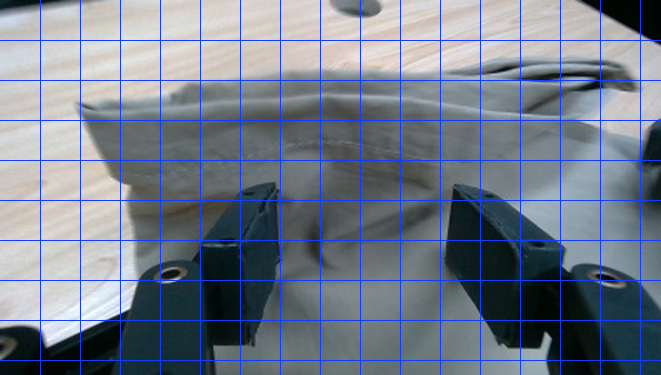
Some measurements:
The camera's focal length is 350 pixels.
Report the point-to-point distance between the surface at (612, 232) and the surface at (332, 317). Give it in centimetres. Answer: 18.0
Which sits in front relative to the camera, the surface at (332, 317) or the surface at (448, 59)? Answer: surface at (332, 317)
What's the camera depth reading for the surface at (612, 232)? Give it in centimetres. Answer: 21.1
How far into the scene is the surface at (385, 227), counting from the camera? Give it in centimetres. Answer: 18.6
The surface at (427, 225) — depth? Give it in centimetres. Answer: 18.9
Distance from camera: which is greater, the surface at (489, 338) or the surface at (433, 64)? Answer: surface at (433, 64)
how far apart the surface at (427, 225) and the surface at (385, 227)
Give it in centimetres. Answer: 2.3
